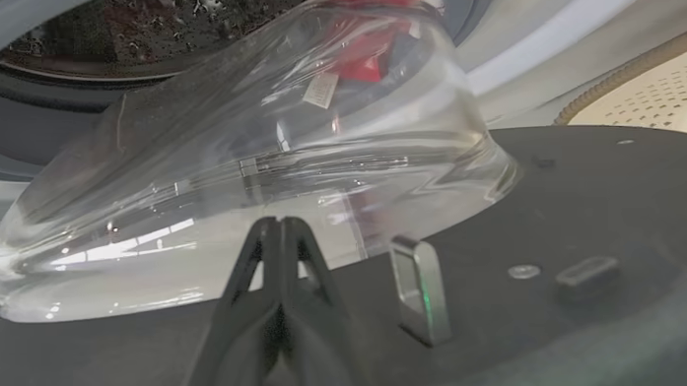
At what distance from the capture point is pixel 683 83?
0.374m

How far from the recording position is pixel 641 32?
1.097 ft

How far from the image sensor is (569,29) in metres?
0.316

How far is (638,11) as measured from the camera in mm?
302

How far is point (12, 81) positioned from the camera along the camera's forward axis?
287 millimetres

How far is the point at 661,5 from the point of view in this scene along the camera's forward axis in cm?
29.8

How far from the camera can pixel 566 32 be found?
32.1 cm

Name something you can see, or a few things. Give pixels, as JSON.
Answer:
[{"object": "drum", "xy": [144, 21]}, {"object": "metal latch", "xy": [420, 290]}]

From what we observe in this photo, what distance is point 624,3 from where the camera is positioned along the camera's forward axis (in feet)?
0.924
